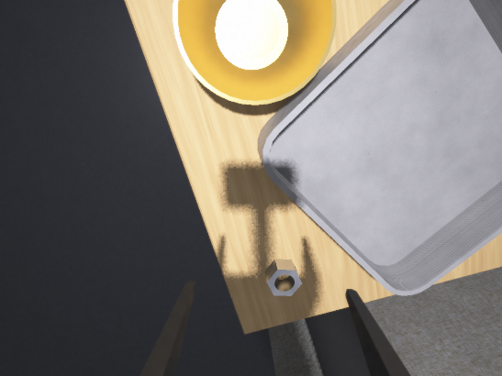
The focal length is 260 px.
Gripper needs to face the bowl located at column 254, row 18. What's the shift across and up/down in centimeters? Left by 1.0 cm; up by 13.0 cm
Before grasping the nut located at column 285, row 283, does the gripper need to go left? No
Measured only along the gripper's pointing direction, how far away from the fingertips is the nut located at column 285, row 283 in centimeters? 12.7 cm
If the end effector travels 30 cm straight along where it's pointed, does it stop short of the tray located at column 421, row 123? No
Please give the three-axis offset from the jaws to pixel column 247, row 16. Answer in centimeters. Left by 1.6 cm; up by 13.1 cm; forward by 14.5 cm
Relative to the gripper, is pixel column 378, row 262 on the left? No
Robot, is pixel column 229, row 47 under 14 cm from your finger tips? No
